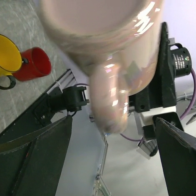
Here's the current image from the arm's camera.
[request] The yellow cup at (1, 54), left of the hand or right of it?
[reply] It's left for the yellow cup at (1, 54).
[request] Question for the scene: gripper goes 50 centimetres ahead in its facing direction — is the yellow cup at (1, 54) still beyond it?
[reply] nope
